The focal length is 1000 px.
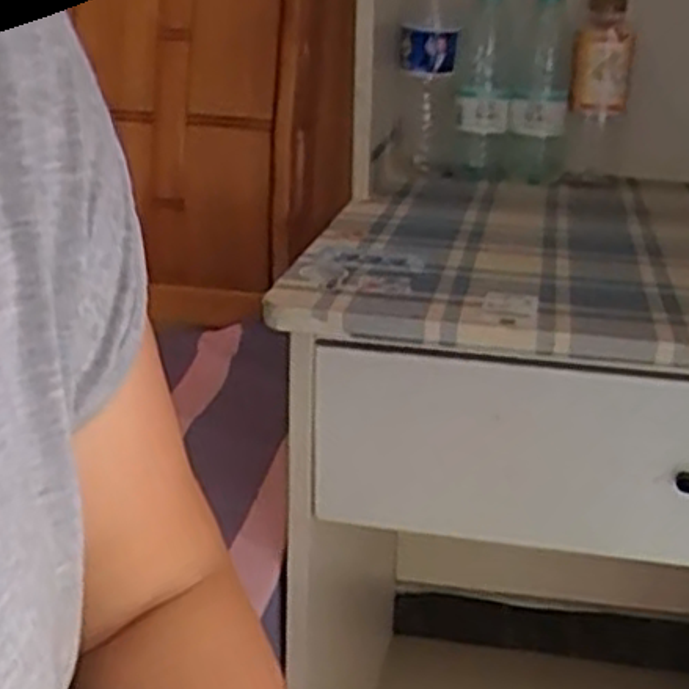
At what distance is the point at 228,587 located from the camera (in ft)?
1.29

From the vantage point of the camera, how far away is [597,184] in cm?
109.1

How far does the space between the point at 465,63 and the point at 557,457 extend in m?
0.51

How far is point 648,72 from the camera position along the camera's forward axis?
1.41 metres

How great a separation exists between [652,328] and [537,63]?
480 mm

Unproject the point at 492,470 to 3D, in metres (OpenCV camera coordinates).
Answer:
(0.110, 0.094, 0.737)

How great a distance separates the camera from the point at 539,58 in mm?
1067

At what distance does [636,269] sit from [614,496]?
189 millimetres

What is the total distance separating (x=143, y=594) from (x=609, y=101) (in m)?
0.89

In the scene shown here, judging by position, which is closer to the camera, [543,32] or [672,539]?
[672,539]

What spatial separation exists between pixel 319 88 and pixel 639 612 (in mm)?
866

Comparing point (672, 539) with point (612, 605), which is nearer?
point (672, 539)

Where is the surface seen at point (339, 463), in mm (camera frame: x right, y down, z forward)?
(-4, 92, 765)

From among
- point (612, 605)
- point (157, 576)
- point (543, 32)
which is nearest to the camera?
point (157, 576)

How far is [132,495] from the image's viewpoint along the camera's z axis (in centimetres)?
36.3

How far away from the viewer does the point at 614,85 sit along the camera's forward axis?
108.1 centimetres

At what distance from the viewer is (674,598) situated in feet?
4.48

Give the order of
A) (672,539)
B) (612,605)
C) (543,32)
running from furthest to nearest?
(612,605) → (543,32) → (672,539)

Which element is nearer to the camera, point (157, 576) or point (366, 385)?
point (157, 576)

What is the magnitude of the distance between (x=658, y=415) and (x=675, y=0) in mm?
839

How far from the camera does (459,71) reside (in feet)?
3.57

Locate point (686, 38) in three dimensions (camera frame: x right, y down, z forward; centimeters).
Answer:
(46.6, -41.6, 136.5)

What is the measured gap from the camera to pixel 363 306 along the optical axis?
27.60 inches
